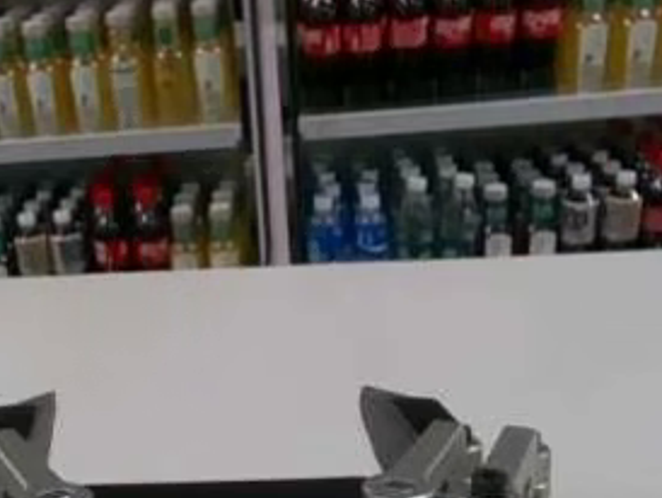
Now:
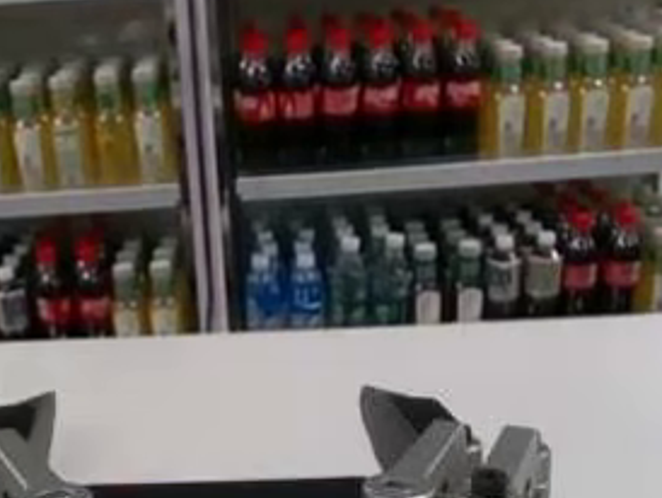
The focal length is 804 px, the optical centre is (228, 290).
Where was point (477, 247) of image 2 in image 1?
[551, 188]
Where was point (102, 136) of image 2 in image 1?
[160, 74]
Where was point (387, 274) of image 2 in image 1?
[456, 216]
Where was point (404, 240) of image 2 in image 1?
[473, 180]
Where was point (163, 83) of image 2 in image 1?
[223, 17]
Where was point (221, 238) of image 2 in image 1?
[282, 179]
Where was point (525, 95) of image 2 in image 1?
[608, 24]
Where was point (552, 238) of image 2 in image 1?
[631, 177]
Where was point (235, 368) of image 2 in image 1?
[321, 303]
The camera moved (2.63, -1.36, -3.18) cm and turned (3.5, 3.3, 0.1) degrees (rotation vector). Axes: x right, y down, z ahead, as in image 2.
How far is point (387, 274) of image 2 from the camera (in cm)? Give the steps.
Same point in image 1: (456, 216)
Lens distortion: small
Corrected for the turn = (456, 216) rotated by (-3.5, -3.3, -0.1) degrees = (406, 266)
Shift in x = 406 - 387 = 19 px
Pixels from centre = 406 - 228 = 178 px
Depth = (focal length · move right - pixels from centre · move ahead) / shift = (804 · 2.63 - 178 · (-3.18)) / 19 = (2114.52 - (-566.04)) / 19 = 2680.56 / 19 = 141.1 cm
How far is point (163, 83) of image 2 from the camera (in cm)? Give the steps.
Same point in image 1: (223, 17)
Lens distortion: small
Corrected for the turn = (223, 17) rotated by (-3.5, -3.3, -0.1) degrees = (177, 70)
Shift in x = 177 - 163 = 14 px
Pixels from centre = 177 - 228 = -51 px
Depth = (focal length · move right - pixels from centre · move ahead) / shift = (804 · 2.63 - (-51) · (-3.18)) / 14 = (2114.52 - 162.18) / 14 = 1952.34 / 14 = 139.5 cm
